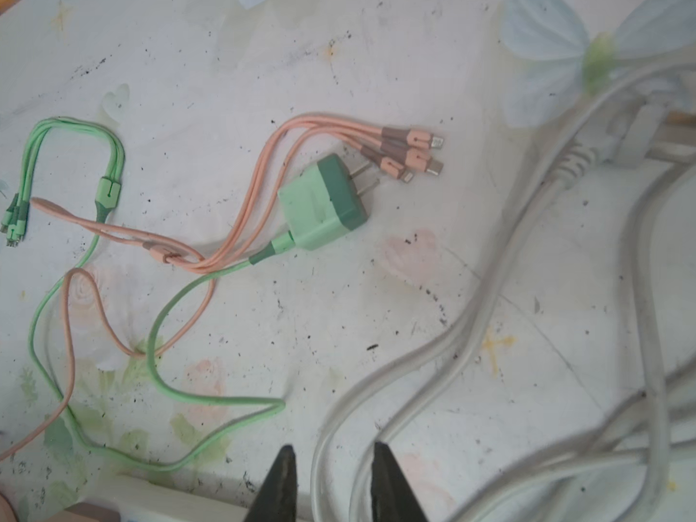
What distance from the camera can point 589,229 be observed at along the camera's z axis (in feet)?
0.58

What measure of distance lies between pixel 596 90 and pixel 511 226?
0.268 feet

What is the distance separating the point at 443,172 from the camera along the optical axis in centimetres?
20.4

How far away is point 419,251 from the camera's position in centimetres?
20.2

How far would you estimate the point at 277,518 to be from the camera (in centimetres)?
6.2

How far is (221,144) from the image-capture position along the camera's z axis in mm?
255

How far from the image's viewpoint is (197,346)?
0.783 feet

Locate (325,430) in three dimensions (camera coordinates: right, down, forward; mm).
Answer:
(-15, 102, 203)

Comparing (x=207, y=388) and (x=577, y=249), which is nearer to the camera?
(x=577, y=249)

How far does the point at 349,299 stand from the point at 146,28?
0.30m

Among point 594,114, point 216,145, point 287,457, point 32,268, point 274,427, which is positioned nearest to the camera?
point 287,457

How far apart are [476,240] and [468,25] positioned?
126mm

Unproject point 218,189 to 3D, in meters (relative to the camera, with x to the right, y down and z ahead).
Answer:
(-0.102, -0.051, 0.251)

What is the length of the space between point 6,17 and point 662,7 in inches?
23.23

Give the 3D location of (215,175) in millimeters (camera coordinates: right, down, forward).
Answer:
(-104, -62, 253)

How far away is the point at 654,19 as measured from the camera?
18.3 cm

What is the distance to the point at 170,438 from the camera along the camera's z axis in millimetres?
236

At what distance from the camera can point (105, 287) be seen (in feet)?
0.89

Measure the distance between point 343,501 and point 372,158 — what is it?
0.667 ft

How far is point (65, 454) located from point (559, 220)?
0.41 m

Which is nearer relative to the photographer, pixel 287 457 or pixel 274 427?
pixel 287 457

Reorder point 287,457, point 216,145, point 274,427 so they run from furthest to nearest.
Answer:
point 216,145, point 274,427, point 287,457
